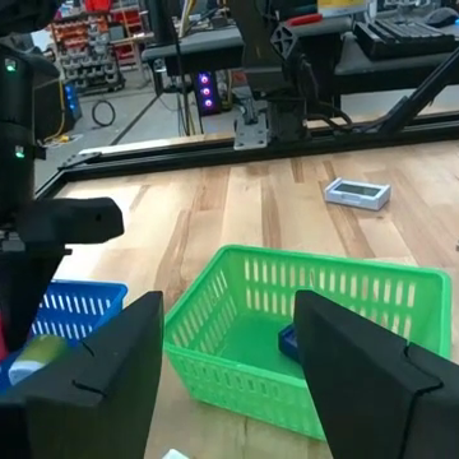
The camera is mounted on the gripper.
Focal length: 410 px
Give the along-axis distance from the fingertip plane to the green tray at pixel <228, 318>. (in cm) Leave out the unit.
17.3

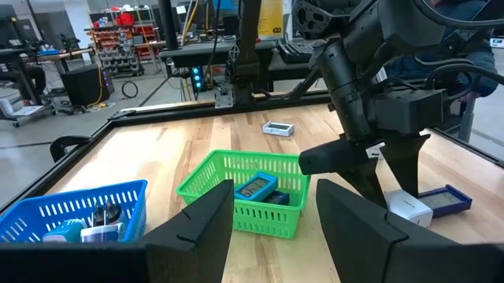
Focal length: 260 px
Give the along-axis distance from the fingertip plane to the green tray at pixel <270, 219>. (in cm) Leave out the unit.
13.4

